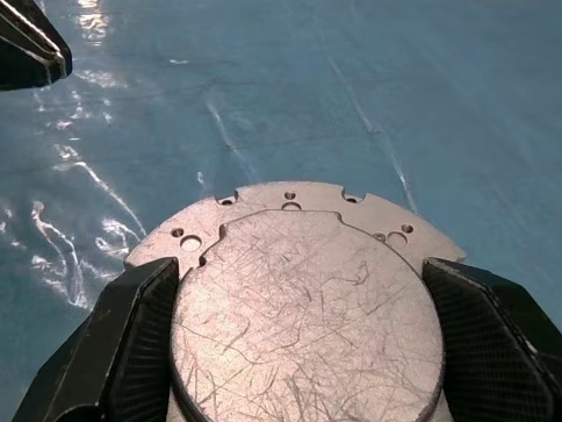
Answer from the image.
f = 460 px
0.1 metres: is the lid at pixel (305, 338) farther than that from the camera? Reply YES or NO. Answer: NO
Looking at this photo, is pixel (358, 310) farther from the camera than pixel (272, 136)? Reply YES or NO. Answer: NO
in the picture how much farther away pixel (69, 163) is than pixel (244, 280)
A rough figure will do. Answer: 0.07 metres
